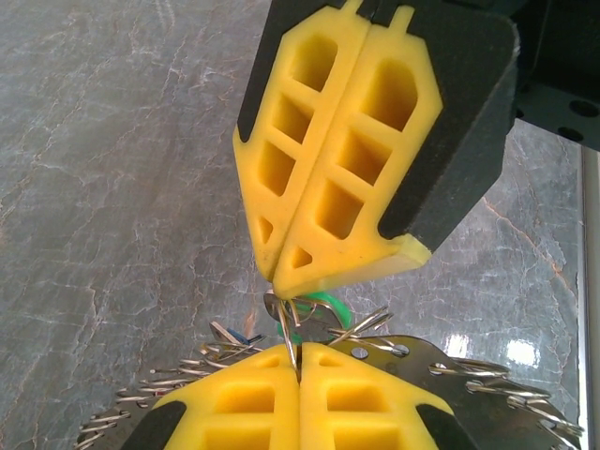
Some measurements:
range delta point [244, 62] minus point [239, 275] - 11.8 cm
camera depth of point [297, 412] - 6.2 cm
farther-by point [144, 207] vs point [358, 277] - 16.4 cm
distant one of point [21, 233], point [92, 110] - point [92, 110]
Distance (point [297, 412], point [239, 275]) - 17.3 cm
Euclidean point [244, 62]–point [144, 207] - 18.2 cm
